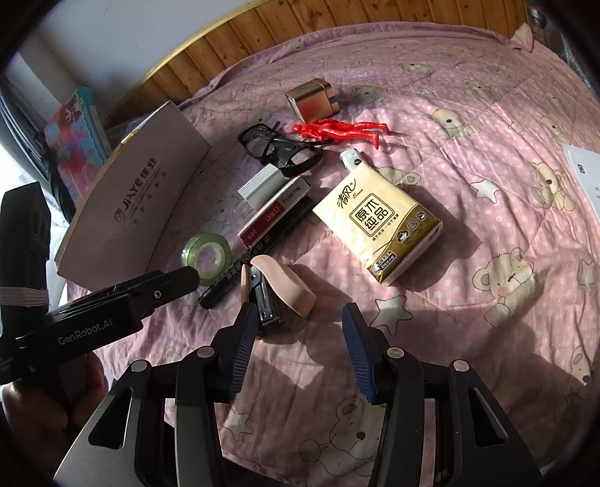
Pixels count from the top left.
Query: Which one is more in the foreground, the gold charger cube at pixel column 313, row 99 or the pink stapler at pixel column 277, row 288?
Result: I'd say the pink stapler.
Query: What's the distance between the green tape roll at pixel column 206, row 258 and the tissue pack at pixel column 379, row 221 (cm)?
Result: I'd say 15 cm.
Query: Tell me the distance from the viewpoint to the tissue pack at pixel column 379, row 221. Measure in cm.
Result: It's roughly 14 cm from the lens.
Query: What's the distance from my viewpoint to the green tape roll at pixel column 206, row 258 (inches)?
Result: Maybe 8 in.
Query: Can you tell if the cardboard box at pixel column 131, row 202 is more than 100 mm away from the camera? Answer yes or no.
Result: Yes.
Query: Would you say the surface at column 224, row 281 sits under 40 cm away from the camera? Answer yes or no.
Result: Yes.
